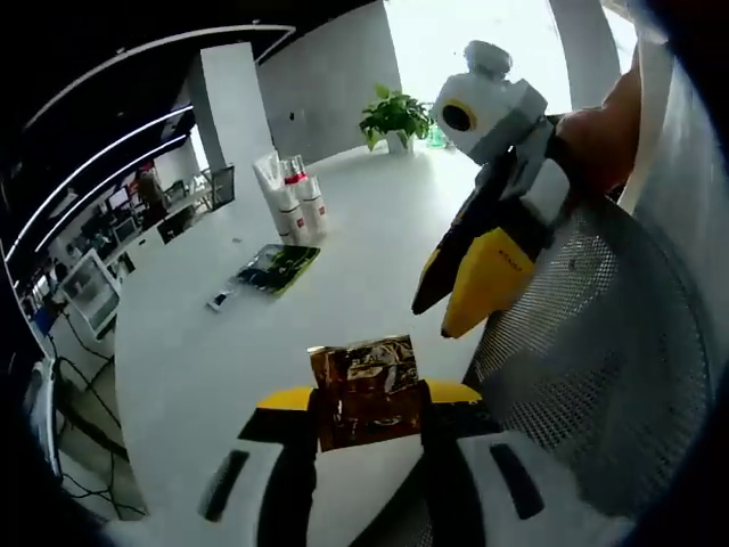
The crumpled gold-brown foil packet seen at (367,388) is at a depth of 11.2 centimeters.
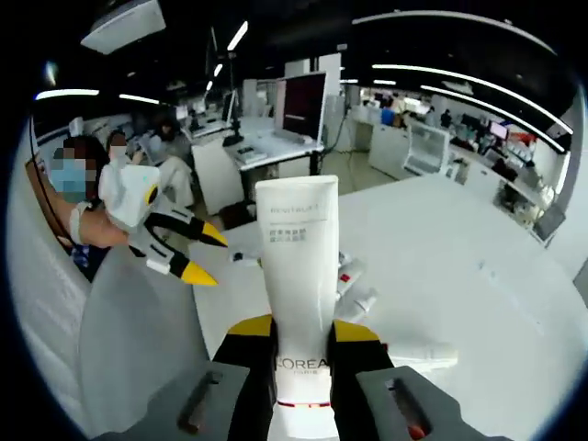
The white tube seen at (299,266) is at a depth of 8.7 centimeters.
